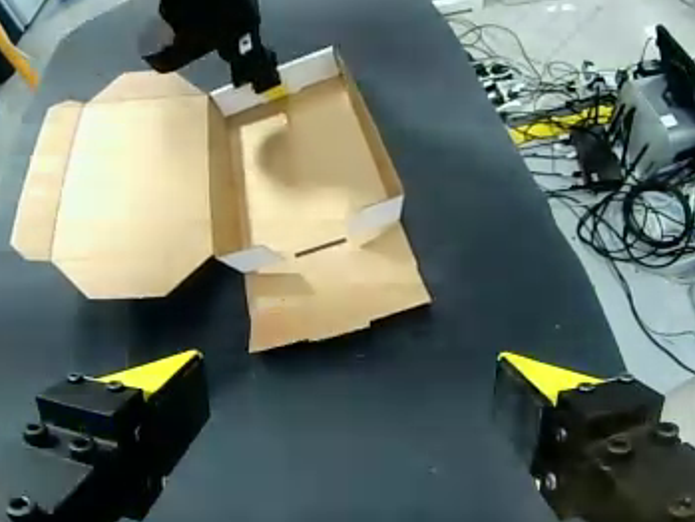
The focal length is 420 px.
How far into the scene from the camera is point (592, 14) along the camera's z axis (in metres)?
1.45

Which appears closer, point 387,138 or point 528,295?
point 528,295

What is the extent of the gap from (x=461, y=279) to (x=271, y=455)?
19.2 cm

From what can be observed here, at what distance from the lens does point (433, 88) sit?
15.38 inches

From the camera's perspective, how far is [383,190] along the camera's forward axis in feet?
1.15

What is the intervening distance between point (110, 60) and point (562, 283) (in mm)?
682

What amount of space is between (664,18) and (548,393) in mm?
2347

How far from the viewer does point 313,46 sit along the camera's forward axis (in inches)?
17.63

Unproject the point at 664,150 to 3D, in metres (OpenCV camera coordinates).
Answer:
(0.823, -0.258, 0.836)

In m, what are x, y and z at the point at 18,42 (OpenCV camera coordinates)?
(-3.061, -1.872, 2.585)

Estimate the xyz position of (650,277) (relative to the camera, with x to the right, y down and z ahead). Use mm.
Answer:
(768, 68, 873)

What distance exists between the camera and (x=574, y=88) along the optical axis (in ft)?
4.13

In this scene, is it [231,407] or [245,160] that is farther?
[245,160]

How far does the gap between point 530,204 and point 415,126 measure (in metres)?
0.13

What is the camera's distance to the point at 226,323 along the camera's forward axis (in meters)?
0.33

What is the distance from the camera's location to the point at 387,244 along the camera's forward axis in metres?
0.33

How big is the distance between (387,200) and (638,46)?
183.4 cm

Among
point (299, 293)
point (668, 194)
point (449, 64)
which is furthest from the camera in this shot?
point (668, 194)

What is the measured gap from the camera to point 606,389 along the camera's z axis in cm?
8.0

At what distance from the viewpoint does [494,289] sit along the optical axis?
0.30m

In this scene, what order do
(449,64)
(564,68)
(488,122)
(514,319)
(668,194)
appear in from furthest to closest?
(564,68), (668,194), (449,64), (488,122), (514,319)

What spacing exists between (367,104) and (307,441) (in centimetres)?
31.0

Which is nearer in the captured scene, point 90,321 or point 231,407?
point 231,407
